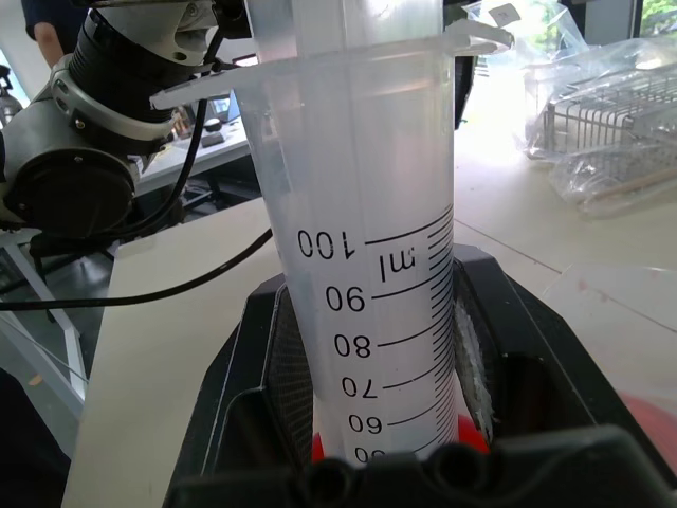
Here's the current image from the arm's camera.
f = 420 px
For pixel x=568, y=217 versus pixel x=310, y=396, the deeper object is pixel x=568, y=217.
For pixel x=53, y=174 versus pixel x=474, y=411, the deeper object is pixel x=53, y=174.
From where the picture was taken, the syringe barrel seen at x=369, y=265 is about 7 centimetres away.
From the lens, pixel x=201, y=400 is about 6 centimetres away.
In the real scene, the syringe barrel seen at x=369, y=265 and pixel x=310, y=396 are separated by 3 centimetres, point to point.
Pixel x=354, y=147 appears at a camera distance of 6 centimetres.
Pixel x=327, y=232 has a depth from the camera of 6 centimetres.
